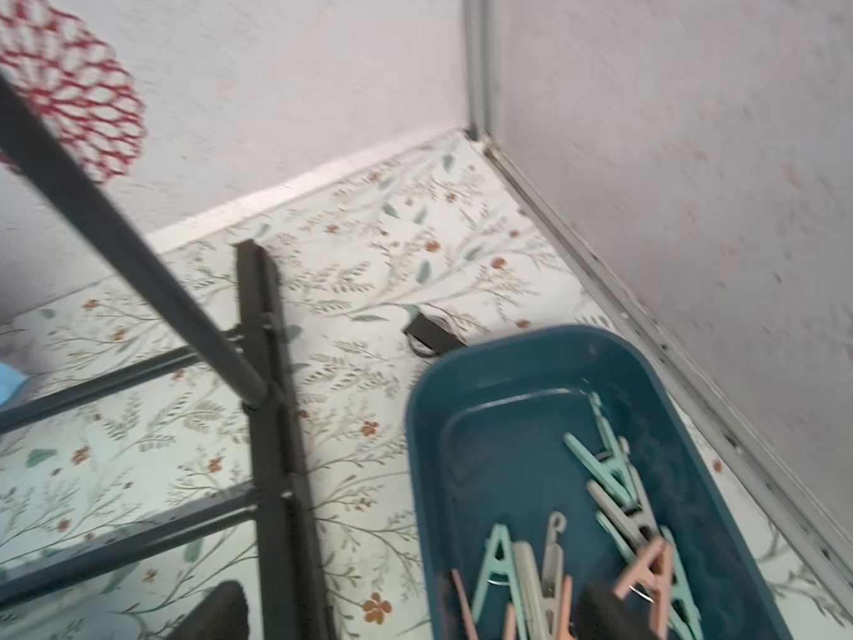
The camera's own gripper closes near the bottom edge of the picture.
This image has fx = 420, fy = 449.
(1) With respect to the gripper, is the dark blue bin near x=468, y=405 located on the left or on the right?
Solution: Right.
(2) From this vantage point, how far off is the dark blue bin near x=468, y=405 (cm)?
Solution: ~34.0 cm.
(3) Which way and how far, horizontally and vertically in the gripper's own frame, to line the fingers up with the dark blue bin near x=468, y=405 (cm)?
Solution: Right by 4.2 cm, down by 8.9 cm.
